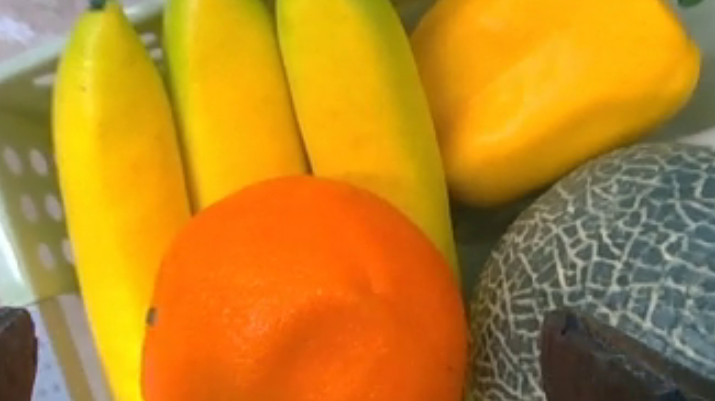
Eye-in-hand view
Operator: how much distance between gripper fingers and the yellow pepper at x=553, y=53
Robot: approx. 12 cm
Operator: does the gripper's pointing line pass within 4.1 cm of the orange at x=304, y=366
Robot: yes
